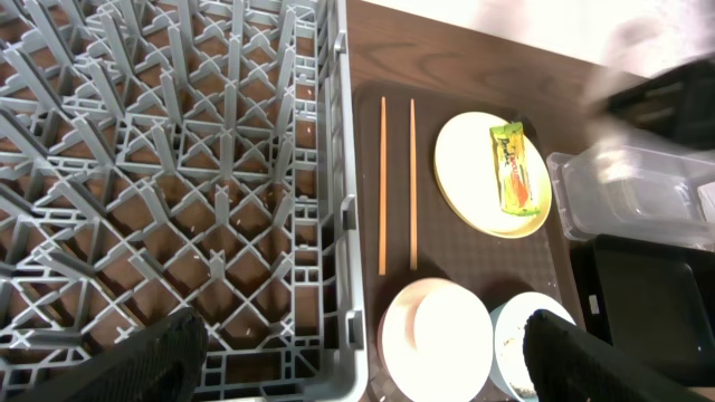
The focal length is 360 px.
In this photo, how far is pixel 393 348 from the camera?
33.0 cm

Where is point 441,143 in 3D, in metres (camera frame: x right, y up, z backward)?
(0.108, 0.077, -0.481)

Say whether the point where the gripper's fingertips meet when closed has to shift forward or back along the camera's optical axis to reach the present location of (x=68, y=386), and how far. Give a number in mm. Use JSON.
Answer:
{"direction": "back", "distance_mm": 37}

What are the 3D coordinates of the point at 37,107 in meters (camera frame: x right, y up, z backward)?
(-0.303, 0.088, -0.337)

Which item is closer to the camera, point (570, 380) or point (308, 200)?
point (570, 380)

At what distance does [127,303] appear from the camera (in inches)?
12.22

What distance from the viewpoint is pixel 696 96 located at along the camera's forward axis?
27.3 centimetres

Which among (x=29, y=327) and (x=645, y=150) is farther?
(x=645, y=150)

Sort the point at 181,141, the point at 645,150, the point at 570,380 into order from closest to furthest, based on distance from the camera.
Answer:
1. the point at 570,380
2. the point at 181,141
3. the point at 645,150

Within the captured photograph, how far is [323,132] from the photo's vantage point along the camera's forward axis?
1.320 ft

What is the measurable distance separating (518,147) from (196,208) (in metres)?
0.424

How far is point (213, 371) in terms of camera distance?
30.7 cm

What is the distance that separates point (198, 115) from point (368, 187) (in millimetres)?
204

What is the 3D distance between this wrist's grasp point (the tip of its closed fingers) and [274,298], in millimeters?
273

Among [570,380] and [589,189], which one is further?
[589,189]

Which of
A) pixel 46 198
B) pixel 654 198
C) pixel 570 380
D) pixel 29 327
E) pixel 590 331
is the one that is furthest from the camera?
pixel 654 198

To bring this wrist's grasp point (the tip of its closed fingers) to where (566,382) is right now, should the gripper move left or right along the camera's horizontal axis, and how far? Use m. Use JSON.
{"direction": "right", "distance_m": 0.036}

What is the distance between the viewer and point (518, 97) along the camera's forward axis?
59.2 cm

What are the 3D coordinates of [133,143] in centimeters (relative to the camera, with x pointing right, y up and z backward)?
(-21.8, 5.6, -34.6)

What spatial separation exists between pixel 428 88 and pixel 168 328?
1.684 feet

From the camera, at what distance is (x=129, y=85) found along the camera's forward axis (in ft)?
1.209

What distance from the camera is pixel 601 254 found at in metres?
0.520

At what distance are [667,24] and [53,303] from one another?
93.0 cm

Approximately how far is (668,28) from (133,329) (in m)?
0.897

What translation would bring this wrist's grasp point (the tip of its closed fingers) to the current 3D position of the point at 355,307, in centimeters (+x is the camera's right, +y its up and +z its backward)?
(-0.3, -4.9, -18.7)

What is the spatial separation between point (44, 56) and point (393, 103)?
1.270 feet

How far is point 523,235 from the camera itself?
1.538ft
